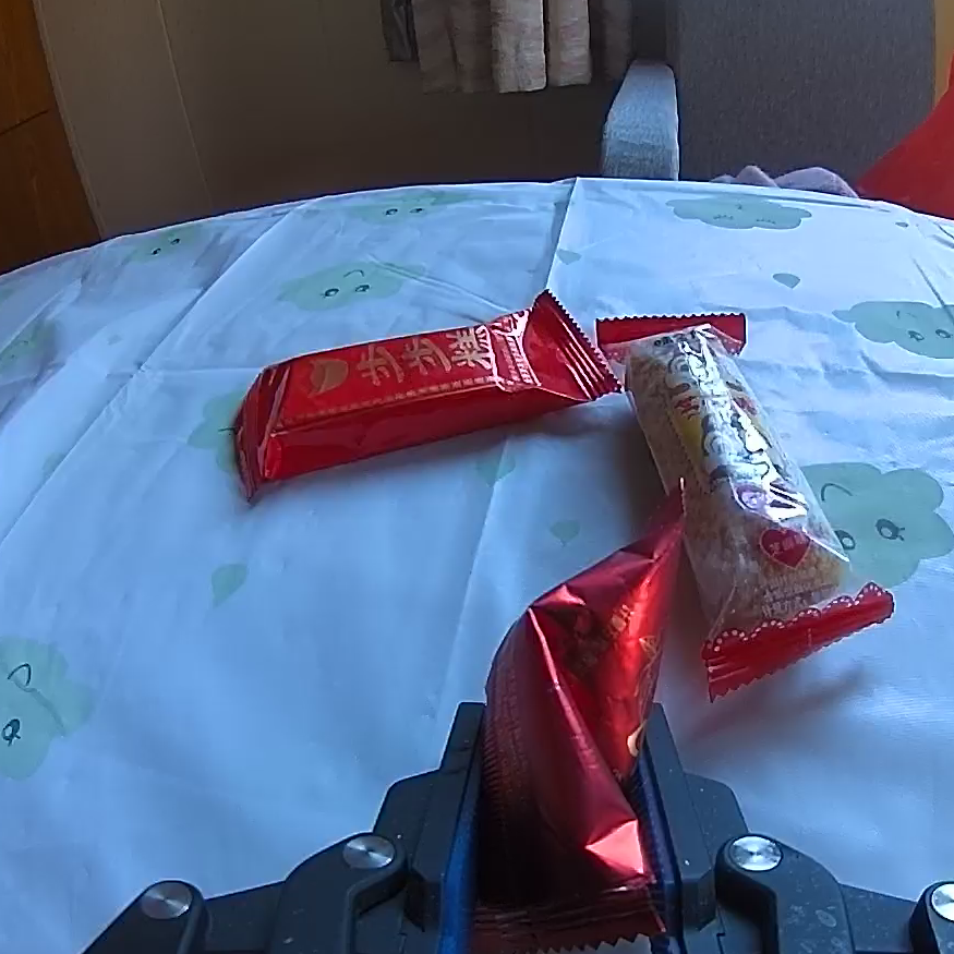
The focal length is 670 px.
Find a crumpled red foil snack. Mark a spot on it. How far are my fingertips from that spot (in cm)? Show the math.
Where the fingertips would meet: at (561, 735), depth ≈ 12.9 cm
Crumpled red foil snack: at (583, 663), depth ≈ 9.3 cm
Forward = object depth - fingertip depth = 9.3 - 12.9 = -3.6 cm
Right of the fingertips ≈ 0.3 cm
Down from the fingertips ≈ -2.1 cm
Distance = √(forward² + right² + down²) = √((-3.6)² + 0.3² + (-2.1)²) = 4.2 cm
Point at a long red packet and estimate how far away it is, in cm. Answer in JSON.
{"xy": [409, 390], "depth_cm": 18.6}
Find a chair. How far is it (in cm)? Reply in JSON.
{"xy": [791, 20], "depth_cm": 65.4}
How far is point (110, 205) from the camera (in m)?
1.298
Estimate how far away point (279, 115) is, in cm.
110.3
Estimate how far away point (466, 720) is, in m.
0.108
